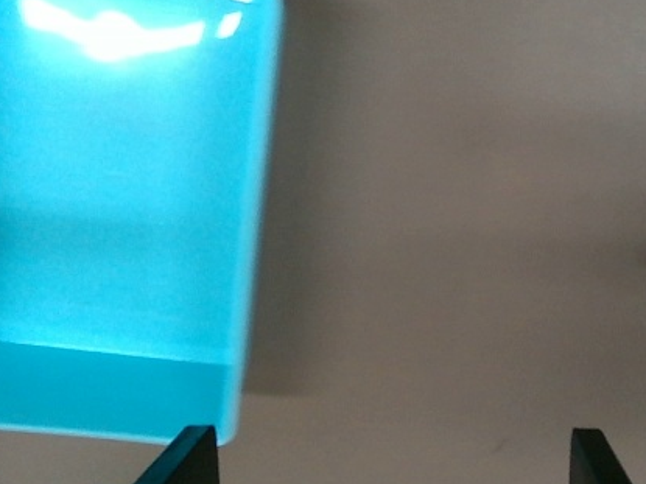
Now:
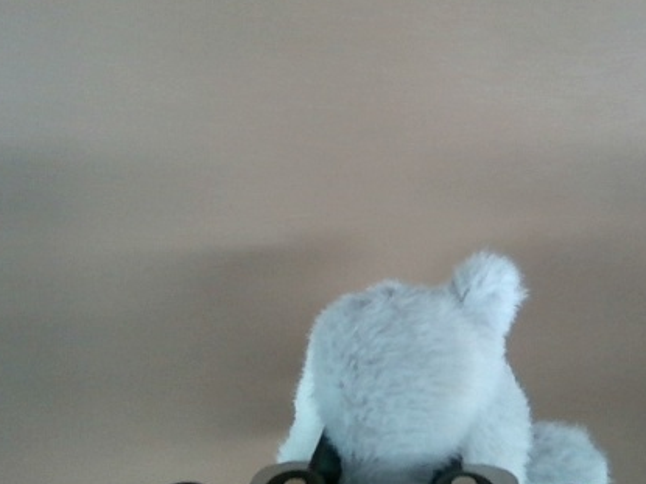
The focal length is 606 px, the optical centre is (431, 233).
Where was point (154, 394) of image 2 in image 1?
[514, 240]
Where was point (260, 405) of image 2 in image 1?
[569, 252]
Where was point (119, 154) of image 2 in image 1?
[521, 99]
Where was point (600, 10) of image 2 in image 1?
out of view
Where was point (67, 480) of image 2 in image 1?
[458, 286]
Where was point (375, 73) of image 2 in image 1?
out of view
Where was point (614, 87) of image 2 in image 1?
out of view
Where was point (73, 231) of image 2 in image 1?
[489, 141]
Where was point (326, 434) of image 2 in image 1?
on the gripper
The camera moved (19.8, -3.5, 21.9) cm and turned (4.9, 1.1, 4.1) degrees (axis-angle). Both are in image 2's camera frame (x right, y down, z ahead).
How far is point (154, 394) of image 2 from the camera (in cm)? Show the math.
Same point in image 1: (514, 240)
Lens distortion: small
Corrected for the turn = (514, 240) rotated by (-4.9, -1.1, -4.1) degrees = (505, 286)
Shift in x = 505 − 154 = 351 px
Pixels from centre = 505 − 431 = 74 px
Depth = (focal length × move right − pixels from centre × move ahead) / shift = (606 × 19.8 − 74 × 21.9) / 351 = (11998.8 − 1620.6) / 351 = 10378.2 / 351 = 29.6 cm
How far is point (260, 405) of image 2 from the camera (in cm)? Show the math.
Same point in image 1: (569, 252)
Lens distortion: small
Corrected for the turn = (569, 252) rotated by (-4.9, -1.1, -4.1) degrees = (560, 294)
Shift in x = 560 − 260 = 300 px
Pixels from centre = 560 − 431 = 129 px
Depth = (focal length × move right − pixels from centre × move ahead) / shift = (606 × 19.8 − 129 × 21.9) / 300 = (11998.8 − 2825.1) / 300 = 9173.7 / 300 = 30.6 cm
